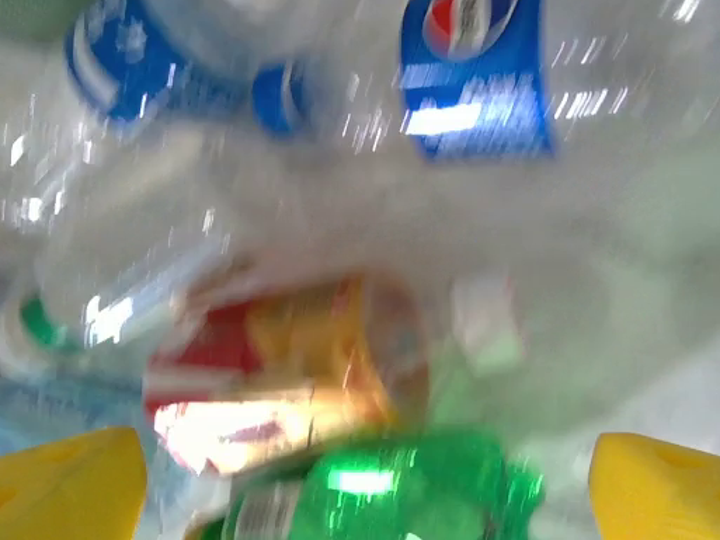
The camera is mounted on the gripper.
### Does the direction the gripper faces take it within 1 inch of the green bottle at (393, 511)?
Nope

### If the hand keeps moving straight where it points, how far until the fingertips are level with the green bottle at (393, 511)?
About 1.8 inches

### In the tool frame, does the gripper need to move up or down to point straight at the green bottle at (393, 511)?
Down

